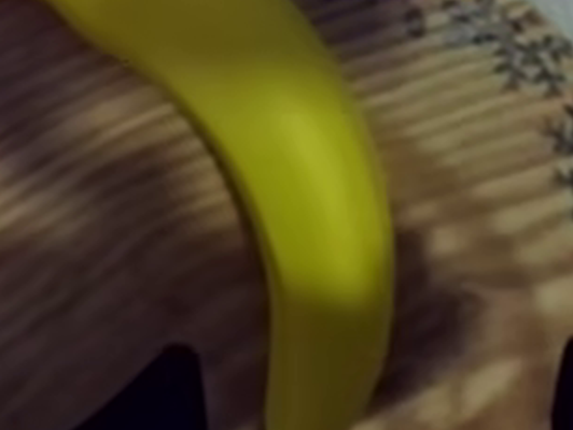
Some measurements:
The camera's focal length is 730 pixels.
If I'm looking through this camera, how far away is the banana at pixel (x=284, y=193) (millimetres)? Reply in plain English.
Estimated at 157 millimetres.
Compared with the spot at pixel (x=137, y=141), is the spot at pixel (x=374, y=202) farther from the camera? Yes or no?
no
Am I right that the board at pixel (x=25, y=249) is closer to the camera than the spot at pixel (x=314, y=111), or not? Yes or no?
no
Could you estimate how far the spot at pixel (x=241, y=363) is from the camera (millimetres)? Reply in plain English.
203 millimetres or so.
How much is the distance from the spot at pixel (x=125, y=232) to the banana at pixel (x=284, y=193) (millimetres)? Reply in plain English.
About 57 millimetres.
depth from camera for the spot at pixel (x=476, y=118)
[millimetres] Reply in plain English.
It's 193 millimetres away.
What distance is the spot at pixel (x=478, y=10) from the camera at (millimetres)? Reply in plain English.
It's 186 millimetres away.
